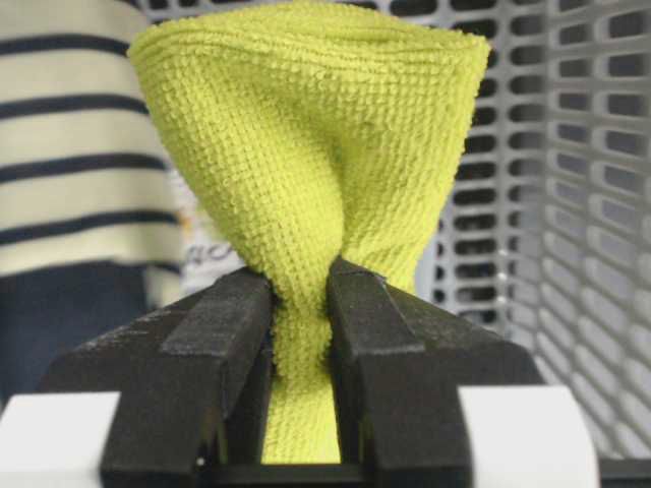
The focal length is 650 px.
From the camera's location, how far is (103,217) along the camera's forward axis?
0.755 ft

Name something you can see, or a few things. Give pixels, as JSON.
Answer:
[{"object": "yellow cloth", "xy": [306, 153]}, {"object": "lattice walls", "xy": [590, 203]}]

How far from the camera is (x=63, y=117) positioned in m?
0.22

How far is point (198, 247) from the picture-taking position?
0.27m

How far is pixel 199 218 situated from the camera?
0.27m

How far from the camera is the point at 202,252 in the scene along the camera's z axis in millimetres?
270
